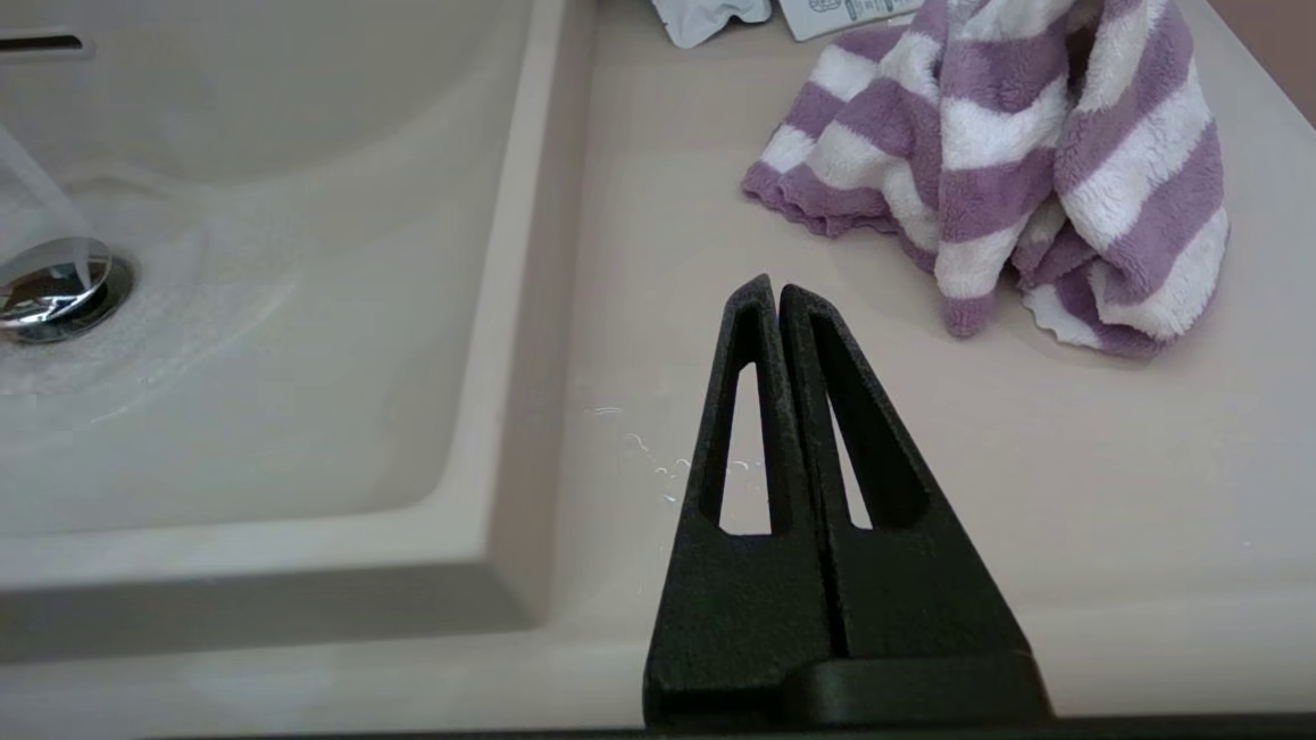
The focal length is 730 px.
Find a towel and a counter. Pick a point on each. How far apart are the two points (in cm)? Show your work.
Towel: pixel (1023, 138), depth ≈ 26.2 cm
Counter: pixel (1135, 455), depth ≈ 26.6 cm
Difference across the image ≈ 12.3 cm
Depth difference = 26.6 - 26.2 = 0.4 cm
Distance = √(difference across the image² + depth difference²) = √(12.3² + 0.4²) = 12.3 cm
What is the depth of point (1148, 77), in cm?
25.8
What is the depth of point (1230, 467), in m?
0.261
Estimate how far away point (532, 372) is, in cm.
26.1
